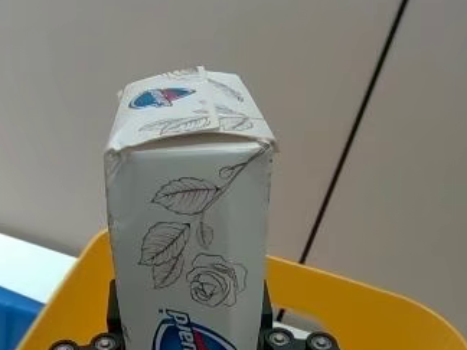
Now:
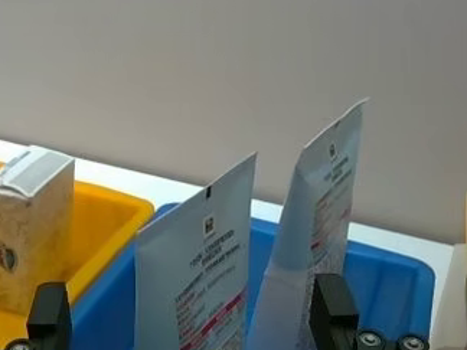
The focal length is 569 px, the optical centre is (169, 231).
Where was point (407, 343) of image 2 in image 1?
on the gripper
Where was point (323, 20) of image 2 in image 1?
[24, 21]
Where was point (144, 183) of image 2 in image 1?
out of view
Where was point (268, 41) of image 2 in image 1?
out of view
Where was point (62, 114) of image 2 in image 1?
out of view
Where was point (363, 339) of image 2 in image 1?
on the gripper
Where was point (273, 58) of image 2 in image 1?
out of view
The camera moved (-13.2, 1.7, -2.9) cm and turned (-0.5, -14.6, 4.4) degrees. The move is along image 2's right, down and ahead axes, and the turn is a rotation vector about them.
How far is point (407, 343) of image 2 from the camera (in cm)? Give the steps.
Same point in image 1: it moves with the camera, so can't triangulate
Estimated depth ≈ 15.4 cm
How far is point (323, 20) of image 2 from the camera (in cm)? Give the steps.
Same point in image 1: (24, 21)
Lens distortion: small
With the camera's turn undone = (24, 21) rotated by (0.5, 14.6, -4.4) degrees = (156, 29)
Disparity in x = 156 - 323 = -167 px
Pixels from centre = 156 - 169 = -13 px
Depth = (focal length * move right - pixels from centre * move ahead) / disparity = (569 * (-13.2) - (-13) * (-2.9)) / (-167) = (-7510.8 - 37.7) / (-167) = -7548.5 / (-167) = 45.2 cm
